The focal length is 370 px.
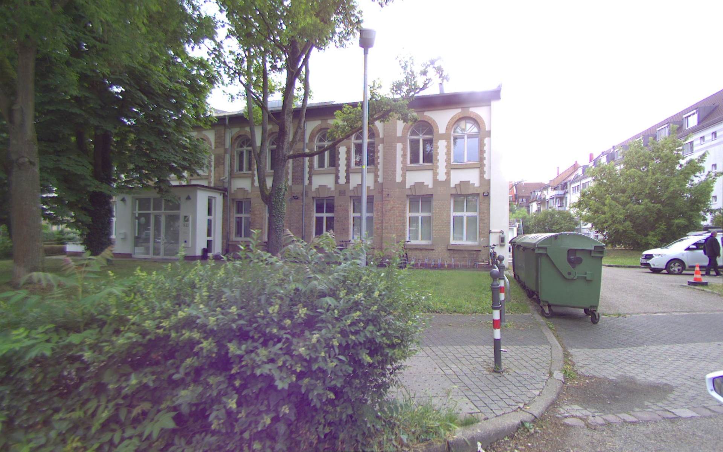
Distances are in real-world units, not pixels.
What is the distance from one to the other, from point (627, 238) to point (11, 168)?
33852 mm

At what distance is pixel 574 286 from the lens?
621 centimetres

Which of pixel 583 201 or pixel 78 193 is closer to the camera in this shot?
pixel 78 193

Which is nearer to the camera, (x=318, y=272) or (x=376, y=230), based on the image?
(x=318, y=272)

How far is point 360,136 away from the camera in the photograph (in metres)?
6.46

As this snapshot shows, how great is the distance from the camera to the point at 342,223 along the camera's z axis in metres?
18.9

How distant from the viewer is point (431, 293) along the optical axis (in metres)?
7.74

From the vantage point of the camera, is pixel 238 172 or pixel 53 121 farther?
pixel 238 172

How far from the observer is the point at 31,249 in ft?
24.1

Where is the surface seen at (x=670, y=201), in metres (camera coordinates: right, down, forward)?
(20.17, -1.70, 24.46)

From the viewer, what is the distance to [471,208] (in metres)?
17.7

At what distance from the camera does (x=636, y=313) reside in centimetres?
668

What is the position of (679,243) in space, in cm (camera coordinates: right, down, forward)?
(1347, 60, 1586)

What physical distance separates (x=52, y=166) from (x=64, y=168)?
2.59 meters

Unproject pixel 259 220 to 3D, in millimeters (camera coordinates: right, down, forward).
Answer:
(-5726, -416, 20302)

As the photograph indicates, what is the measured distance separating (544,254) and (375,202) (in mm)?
12326

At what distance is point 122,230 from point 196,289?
16227 millimetres

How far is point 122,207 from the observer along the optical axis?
2058cm

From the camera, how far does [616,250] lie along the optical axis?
25688 mm

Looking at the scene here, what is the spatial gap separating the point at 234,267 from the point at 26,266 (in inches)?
202

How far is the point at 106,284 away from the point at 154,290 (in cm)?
160

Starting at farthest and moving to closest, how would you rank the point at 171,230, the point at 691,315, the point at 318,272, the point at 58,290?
the point at 171,230, the point at 318,272, the point at 58,290, the point at 691,315

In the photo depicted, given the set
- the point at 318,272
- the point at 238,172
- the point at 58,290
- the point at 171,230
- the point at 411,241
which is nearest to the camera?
the point at 58,290
